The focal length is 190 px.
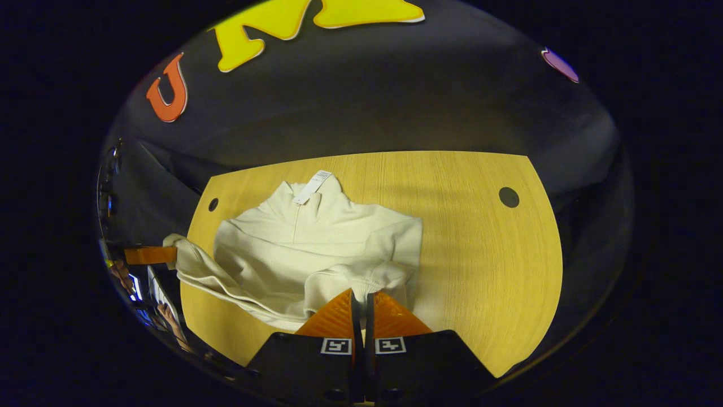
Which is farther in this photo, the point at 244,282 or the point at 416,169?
the point at 416,169

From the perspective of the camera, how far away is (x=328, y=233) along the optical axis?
1.161ft

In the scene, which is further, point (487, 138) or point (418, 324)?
point (487, 138)

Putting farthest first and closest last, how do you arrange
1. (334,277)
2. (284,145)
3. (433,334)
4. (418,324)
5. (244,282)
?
(284,145)
(244,282)
(334,277)
(418,324)
(433,334)

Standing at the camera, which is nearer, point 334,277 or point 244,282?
point 334,277

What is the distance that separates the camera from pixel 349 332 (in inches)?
3.11

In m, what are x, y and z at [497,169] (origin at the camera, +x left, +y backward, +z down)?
(-0.345, -0.361, -0.113)

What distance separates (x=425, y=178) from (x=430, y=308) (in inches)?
11.92

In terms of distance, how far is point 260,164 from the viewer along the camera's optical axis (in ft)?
1.69

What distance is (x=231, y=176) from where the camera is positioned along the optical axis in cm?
54.8

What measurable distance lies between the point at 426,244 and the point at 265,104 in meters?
0.46

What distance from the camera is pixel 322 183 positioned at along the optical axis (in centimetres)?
41.2

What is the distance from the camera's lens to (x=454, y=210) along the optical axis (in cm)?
33.2

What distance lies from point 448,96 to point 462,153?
0.20 meters

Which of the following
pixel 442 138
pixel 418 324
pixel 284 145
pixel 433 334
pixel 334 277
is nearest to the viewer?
pixel 433 334

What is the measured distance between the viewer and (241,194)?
48.1 cm

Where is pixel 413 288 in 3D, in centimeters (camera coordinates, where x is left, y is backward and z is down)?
(-8.3, -26.6, 15.1)

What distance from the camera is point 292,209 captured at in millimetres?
399

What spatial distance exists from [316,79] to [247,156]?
373mm

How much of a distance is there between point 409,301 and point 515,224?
0.29 m

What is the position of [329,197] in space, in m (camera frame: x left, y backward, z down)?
(0.075, -0.392, -0.026)

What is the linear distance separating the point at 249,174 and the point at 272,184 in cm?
14.9

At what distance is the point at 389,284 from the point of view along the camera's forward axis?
5.40 inches
